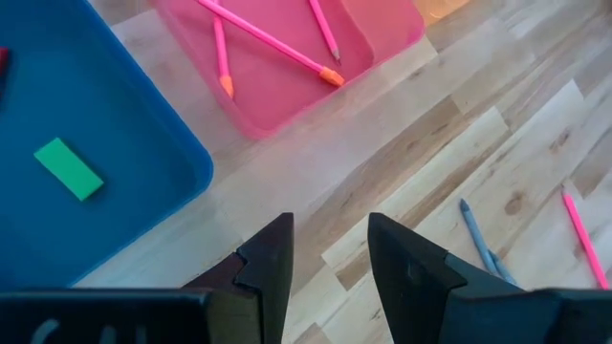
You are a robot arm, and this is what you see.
Prompt: In the real world, how wide is the green eraser? Roughly is fine.
Response: Roughly 2 cm.

Prompt: How far into the scene is the green eraser, counting from the camera? Roughly is fine.
Response: I'd say 23 cm.

Prompt: From the image, estimate how long the green eraser really is. Roughly is fine.
Response: It's 5 cm long.

